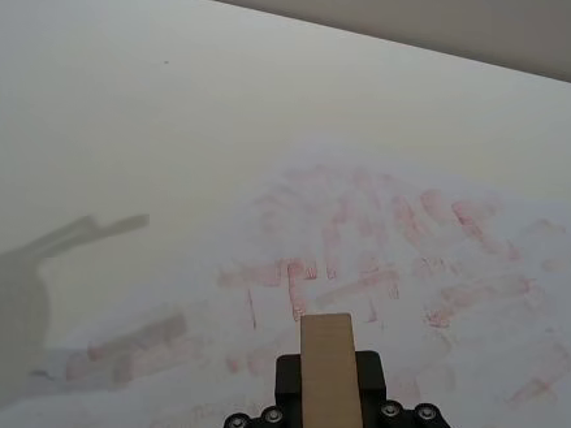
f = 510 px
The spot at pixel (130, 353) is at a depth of 218mm.
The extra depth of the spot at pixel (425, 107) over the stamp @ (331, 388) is 205mm.
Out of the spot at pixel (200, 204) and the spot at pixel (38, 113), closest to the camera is the spot at pixel (200, 204).
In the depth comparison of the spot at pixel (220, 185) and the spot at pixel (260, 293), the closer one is the spot at pixel (260, 293).
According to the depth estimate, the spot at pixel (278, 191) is 298mm from the camera.
